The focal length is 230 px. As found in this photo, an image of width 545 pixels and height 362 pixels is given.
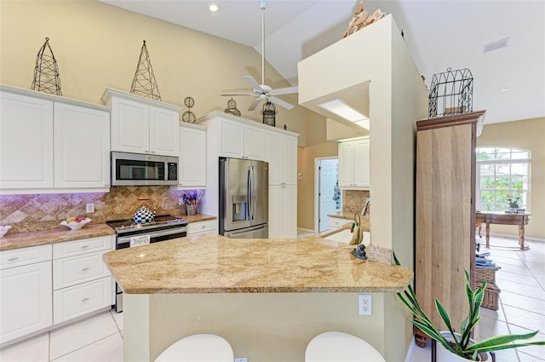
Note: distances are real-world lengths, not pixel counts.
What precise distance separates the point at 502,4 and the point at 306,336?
15.1 feet

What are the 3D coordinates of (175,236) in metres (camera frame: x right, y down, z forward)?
(-1.33, 0.76, 3.17)

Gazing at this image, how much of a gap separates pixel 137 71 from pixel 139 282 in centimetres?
352

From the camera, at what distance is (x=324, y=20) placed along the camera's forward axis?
4.16 meters

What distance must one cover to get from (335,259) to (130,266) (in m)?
1.25

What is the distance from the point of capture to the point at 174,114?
11.3ft

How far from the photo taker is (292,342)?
1.41 m

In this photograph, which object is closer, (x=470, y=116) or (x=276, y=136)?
(x=470, y=116)

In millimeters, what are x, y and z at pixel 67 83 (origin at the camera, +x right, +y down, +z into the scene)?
(-2606, -1246, 2936)

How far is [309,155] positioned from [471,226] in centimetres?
513

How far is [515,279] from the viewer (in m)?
3.58

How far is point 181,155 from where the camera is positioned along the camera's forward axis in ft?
11.9

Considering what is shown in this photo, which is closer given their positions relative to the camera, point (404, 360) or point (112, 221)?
point (404, 360)

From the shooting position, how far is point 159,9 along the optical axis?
3.58 metres

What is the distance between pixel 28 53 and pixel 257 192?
341cm

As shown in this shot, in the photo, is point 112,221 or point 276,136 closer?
point 112,221

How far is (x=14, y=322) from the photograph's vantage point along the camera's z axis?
6.84 feet

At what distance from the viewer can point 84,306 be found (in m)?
2.47

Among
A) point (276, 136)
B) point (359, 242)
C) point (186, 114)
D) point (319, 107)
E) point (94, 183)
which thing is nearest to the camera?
point (359, 242)

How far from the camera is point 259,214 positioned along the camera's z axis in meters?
4.19

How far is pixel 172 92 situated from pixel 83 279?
2967mm

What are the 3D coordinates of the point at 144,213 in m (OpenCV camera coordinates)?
(-1.71, 0.43, 3.08)

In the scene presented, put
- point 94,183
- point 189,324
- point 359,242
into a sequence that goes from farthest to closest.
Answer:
point 94,183, point 359,242, point 189,324
